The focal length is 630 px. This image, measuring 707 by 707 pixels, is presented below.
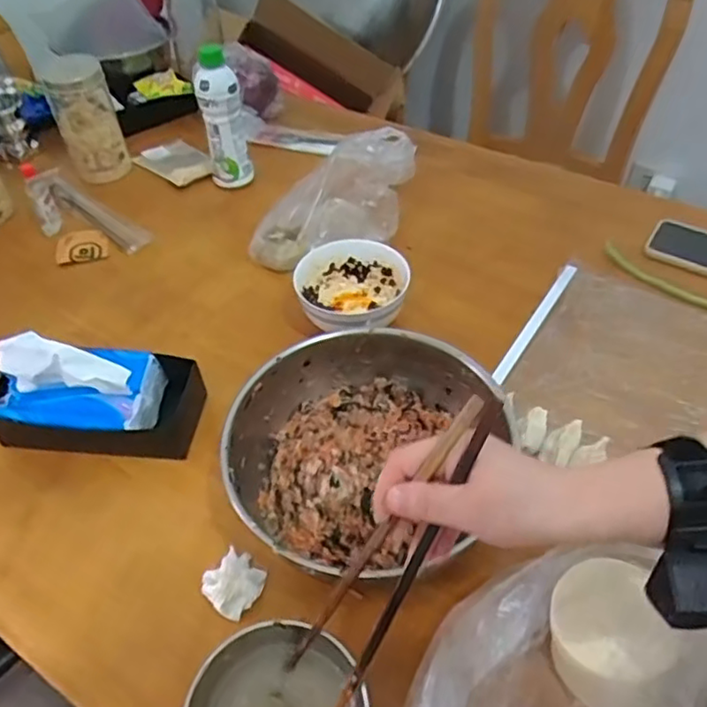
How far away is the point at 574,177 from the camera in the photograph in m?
0.887

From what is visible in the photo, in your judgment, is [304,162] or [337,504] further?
[304,162]

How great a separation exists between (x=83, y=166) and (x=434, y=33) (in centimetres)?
86.1

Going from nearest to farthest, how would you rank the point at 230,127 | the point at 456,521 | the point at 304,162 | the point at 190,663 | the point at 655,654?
the point at 456,521 < the point at 655,654 < the point at 190,663 < the point at 230,127 < the point at 304,162

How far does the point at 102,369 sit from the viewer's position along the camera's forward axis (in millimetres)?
558

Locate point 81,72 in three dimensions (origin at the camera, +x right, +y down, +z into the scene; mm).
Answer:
(-361, -372, 831)

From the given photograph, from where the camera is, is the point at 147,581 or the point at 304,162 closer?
the point at 147,581

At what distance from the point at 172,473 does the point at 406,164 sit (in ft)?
1.606

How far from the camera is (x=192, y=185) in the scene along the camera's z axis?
35.45 inches

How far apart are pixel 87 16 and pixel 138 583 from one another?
920 millimetres

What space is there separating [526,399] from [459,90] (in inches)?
44.02

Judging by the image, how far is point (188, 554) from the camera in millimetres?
538

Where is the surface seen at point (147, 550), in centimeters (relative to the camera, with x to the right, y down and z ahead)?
(-18.0, 17.1, 54.5)

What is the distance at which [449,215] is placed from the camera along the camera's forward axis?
2.824ft

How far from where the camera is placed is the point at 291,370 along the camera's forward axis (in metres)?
0.587

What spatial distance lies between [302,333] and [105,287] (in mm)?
255

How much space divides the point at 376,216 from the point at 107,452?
0.414m

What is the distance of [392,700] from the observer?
1.500 feet

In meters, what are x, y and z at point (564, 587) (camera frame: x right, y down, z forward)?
(0.147, 0.163, 0.436)

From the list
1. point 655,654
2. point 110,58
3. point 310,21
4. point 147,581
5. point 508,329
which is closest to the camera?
point 655,654

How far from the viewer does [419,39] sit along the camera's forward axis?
1.387m

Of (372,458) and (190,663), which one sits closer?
(190,663)

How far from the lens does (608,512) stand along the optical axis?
1.083 feet
